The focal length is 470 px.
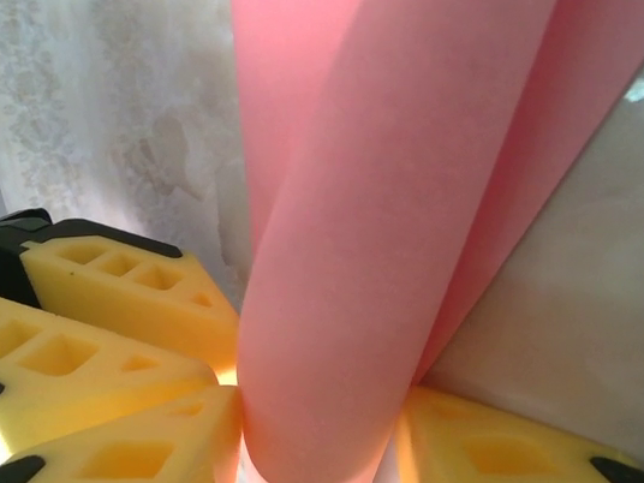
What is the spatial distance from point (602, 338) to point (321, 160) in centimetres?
4.5

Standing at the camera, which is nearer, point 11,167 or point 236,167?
point 236,167

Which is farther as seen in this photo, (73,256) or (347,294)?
(73,256)

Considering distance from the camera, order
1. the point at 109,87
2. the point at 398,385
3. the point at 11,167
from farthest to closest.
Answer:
1. the point at 11,167
2. the point at 109,87
3. the point at 398,385

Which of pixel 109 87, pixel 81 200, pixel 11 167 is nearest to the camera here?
pixel 109 87

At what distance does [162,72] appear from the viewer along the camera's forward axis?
0.453 feet

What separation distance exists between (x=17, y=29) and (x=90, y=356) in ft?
0.845

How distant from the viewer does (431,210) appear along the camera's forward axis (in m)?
0.063

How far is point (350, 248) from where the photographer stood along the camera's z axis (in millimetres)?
68

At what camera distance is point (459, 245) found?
0.066 metres

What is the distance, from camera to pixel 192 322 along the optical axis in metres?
0.106

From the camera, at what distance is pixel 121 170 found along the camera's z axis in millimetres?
188

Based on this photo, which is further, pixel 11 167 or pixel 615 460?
pixel 11 167

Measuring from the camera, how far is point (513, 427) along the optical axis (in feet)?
0.237

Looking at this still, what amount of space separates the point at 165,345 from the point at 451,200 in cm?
7.6

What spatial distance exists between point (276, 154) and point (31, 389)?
6.1 cm

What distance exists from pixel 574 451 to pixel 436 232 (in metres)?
0.035

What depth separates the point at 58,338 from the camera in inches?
3.56

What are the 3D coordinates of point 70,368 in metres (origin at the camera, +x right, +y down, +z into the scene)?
(-0.050, 0.025, 0.093)

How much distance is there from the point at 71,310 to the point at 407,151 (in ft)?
0.304

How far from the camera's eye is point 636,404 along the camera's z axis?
0.203ft

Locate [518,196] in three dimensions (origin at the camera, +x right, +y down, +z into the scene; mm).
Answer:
(27, -6, 64)

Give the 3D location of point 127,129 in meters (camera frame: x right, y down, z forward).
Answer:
(-0.072, -0.041, 0.172)
